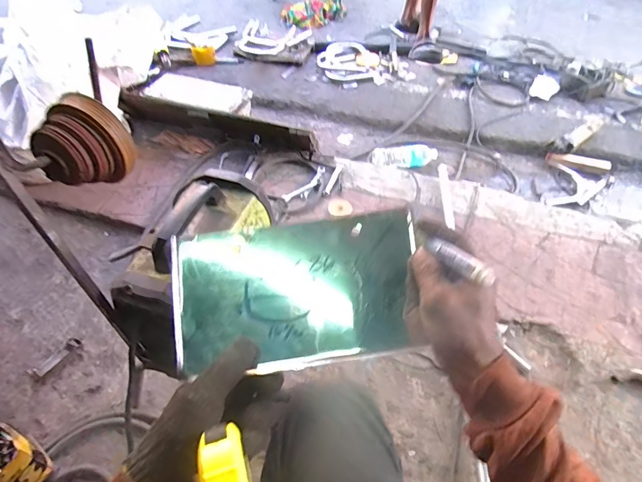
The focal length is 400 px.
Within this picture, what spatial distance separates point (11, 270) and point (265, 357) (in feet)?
3.393

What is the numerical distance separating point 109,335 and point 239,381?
766 mm

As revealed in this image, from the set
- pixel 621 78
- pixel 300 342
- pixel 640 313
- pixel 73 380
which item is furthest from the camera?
pixel 621 78

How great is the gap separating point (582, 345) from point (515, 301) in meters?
0.172

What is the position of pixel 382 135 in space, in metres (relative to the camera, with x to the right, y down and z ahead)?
(0.269, -0.459, 1.726)

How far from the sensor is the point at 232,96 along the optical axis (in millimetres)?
1634

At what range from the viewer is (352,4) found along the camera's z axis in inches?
97.77

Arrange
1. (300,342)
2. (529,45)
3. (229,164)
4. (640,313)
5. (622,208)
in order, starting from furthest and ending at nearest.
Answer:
(529,45), (622,208), (229,164), (640,313), (300,342)

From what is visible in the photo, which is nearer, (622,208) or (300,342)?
(300,342)

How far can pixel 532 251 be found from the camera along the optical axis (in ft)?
3.731

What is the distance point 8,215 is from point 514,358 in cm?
145.6

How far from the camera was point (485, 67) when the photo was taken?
199.3 centimetres

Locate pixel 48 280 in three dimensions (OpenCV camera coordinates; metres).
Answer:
(-0.729, 0.106, 1.064)

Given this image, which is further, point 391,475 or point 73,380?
point 73,380

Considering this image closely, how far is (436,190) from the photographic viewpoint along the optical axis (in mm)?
1284

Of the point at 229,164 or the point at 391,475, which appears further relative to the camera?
the point at 229,164

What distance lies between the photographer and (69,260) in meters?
0.488

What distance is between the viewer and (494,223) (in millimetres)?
1202

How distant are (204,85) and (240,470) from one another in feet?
5.640

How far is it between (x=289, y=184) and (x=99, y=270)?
2.057 ft

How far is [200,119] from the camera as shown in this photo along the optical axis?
4.435 feet

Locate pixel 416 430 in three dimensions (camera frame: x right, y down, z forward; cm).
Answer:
(20.2, 40.1, 84.0)

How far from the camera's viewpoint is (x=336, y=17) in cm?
231.4
